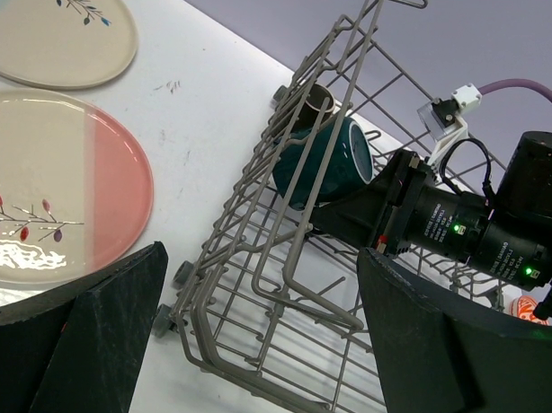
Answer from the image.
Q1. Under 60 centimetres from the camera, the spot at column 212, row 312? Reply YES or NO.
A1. YES.

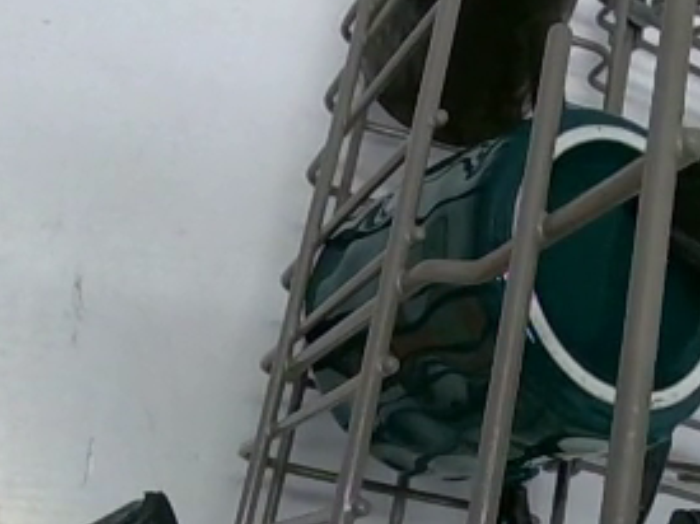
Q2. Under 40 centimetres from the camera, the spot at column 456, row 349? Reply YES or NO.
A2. YES.

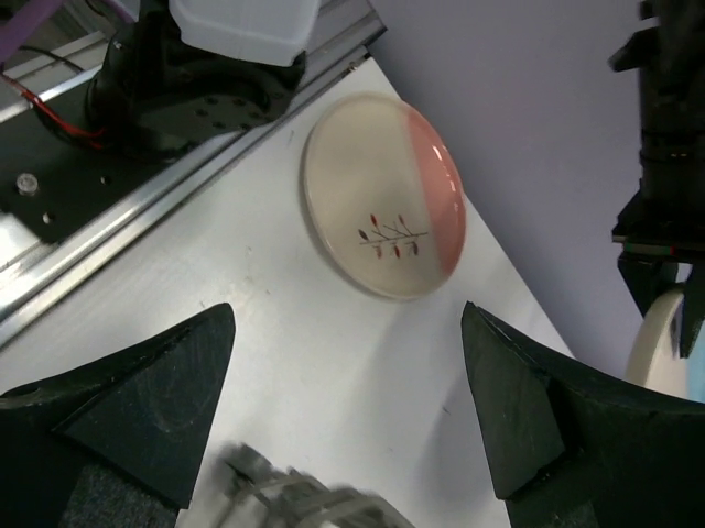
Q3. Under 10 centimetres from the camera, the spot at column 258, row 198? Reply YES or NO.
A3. NO.

